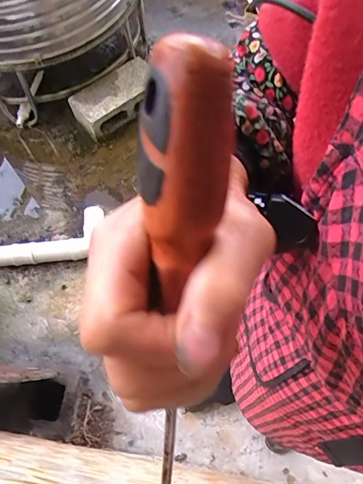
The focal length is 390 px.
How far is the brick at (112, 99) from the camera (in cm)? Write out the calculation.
Opposite edges: (72, 112), (148, 66)
Physical size ≈ 37.8 cm
Apparent size = √((148 - 72)² + (112 - 66)²) = 89 px
Distance = focal length × physical size / apparent size = 390 × 37.8 / 89 = 165.6 cm
